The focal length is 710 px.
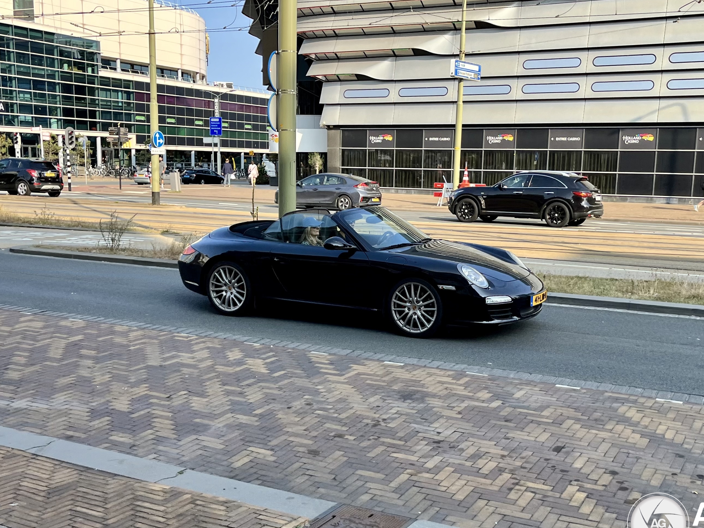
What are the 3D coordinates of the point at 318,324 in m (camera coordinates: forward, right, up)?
(8.28, -0.39, -0.70)

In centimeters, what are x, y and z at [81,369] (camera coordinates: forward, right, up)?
(626, -238, -92)

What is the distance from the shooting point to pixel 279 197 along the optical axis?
35.8 feet

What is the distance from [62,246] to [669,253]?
12625 millimetres

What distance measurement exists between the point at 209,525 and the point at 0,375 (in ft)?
11.1

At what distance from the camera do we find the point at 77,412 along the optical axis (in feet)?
17.0

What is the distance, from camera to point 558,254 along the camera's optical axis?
14554mm

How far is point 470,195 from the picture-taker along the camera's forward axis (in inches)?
863

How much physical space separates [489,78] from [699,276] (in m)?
26.6

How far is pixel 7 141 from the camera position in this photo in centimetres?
7693

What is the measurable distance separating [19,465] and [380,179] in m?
37.0

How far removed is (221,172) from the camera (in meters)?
76.2

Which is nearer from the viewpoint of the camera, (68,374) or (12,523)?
(12,523)

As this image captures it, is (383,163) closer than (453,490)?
No

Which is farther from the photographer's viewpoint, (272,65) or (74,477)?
(272,65)

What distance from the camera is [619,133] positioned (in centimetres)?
3394

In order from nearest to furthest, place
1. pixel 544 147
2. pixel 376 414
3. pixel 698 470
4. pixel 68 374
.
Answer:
pixel 698 470 → pixel 376 414 → pixel 68 374 → pixel 544 147

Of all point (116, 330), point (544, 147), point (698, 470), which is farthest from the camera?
point (544, 147)

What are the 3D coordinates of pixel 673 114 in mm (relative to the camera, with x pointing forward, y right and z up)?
(32486, 14706, 6864)

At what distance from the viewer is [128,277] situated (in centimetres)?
1137

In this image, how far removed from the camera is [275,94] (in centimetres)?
1080

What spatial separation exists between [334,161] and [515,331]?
34.6 meters

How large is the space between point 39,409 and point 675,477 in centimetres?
434
